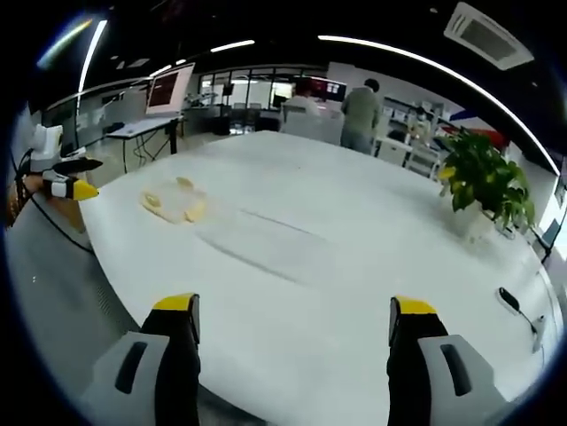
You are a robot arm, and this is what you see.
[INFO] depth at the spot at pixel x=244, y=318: 0.6 feet
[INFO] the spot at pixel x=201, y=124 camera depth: 14.3 feet
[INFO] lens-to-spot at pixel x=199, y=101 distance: 14.9 feet
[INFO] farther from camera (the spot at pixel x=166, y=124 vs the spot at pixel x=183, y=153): the spot at pixel x=183, y=153
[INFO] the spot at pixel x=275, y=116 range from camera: 14.4 feet
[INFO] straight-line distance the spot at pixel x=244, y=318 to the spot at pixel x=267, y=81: 19.4 feet
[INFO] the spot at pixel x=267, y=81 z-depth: 14.6 feet
